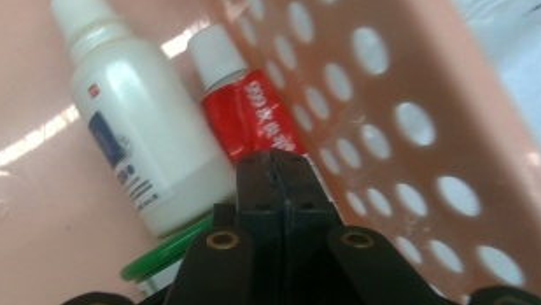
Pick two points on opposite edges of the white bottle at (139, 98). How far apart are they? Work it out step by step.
Actual size: about 2.8 cm
Endpoints: (90, 129), (177, 76)
Size in pixels = sqrt((177 - 90)^2 + (129 - 76)^2) = 102 px
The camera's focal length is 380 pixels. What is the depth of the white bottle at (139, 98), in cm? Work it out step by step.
Distance from the camera = focal length * actual size / size in pixels = 380 * 2.8 / 102 = 10.4 cm
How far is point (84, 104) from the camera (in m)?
0.10
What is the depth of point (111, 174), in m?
0.13
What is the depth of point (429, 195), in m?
0.08
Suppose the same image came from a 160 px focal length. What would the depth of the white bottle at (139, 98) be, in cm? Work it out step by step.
Distance from the camera = focal length * actual size / size in pixels = 160 * 2.8 / 102 = 4.4 cm
